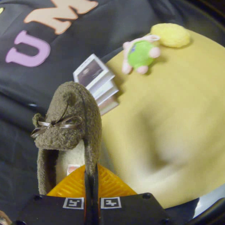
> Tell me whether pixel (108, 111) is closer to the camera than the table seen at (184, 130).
No.
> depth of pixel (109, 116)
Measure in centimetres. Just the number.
47.6
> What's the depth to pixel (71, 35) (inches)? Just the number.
23.6
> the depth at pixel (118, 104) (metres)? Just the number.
0.466
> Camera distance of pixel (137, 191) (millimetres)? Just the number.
269
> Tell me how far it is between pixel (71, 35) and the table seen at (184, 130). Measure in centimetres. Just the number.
85.4
